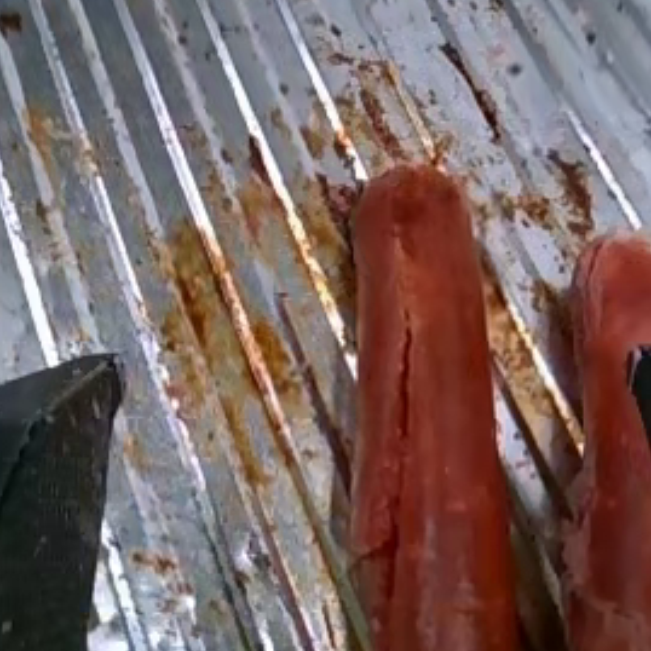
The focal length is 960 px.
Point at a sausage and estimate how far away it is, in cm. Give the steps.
Position in the image: (429, 490)
Endpoints: (352, 532), (506, 520)
Size in pixels = √((506 - 352)² + (532 - 520)²) = 154 px
Physical size ≈ 1.8 cm
Distance = focal length · physical size / size in pixels = 960 · 1.8 / 154 = 11.2 cm
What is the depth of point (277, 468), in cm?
11.9
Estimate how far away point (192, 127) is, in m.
0.14
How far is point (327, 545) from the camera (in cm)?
11.6
